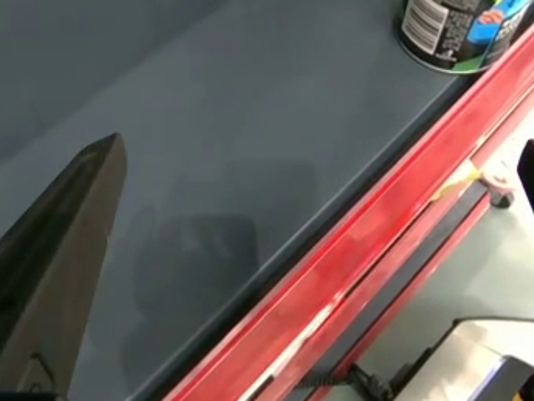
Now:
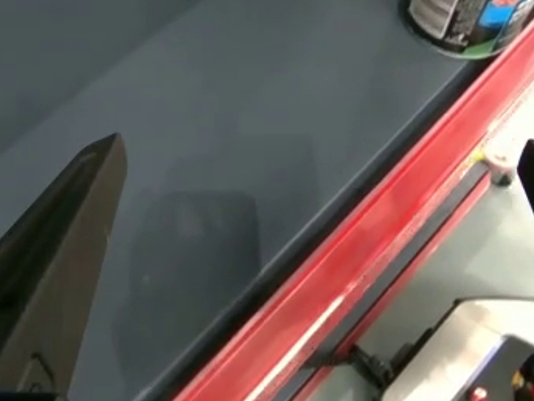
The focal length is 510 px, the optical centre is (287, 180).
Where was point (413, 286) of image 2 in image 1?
[412, 307]
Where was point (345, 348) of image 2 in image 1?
[344, 368]
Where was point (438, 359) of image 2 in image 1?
[437, 380]
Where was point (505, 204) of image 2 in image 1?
[505, 225]
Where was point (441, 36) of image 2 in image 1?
[432, 52]
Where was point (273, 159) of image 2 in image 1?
[271, 166]
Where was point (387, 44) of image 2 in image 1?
[381, 59]
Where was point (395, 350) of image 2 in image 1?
[394, 371]
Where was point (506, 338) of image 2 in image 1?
[506, 359]
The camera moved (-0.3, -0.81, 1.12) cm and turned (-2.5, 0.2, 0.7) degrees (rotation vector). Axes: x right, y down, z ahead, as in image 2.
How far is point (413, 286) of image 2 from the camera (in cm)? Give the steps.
Same point in image 1: (412, 307)
Lens distortion: small
With the camera's turn undone = (412, 307) rotated by (2.5, -0.2, -0.7) degrees = (410, 282)
Disparity in y = 282 - 286 = -4 px, too small to triangulate
Depth by eye ≈ 114.5 cm
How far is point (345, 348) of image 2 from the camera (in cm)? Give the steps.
Same point in image 1: (344, 368)
Lens distortion: small
With the camera's turn undone = (344, 368) rotated by (2.5, -0.2, -0.7) degrees = (343, 342)
Disparity in y = 342 - 348 = -6 px, too small to triangulate
Depth by eye ≈ 105.8 cm
